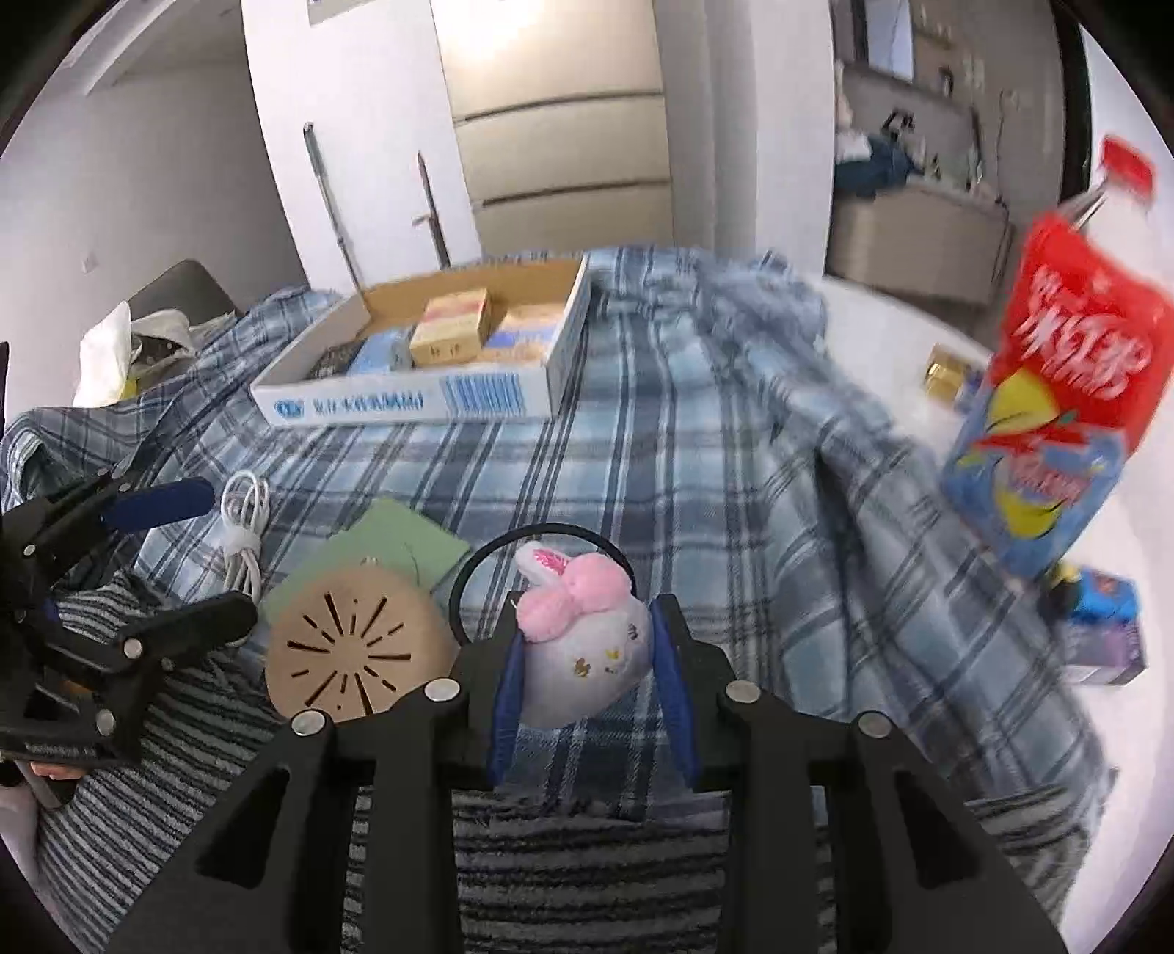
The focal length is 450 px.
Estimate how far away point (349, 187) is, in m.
1.266
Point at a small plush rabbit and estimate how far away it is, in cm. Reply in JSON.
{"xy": [585, 627], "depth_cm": 10.3}
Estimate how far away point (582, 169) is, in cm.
91.5
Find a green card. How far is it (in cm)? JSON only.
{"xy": [405, 541], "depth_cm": 20.8}
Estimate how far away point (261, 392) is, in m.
0.267
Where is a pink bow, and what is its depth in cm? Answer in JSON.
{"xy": [593, 584], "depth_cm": 10.7}
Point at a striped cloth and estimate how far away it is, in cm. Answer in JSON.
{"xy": [756, 488], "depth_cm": 20.9}
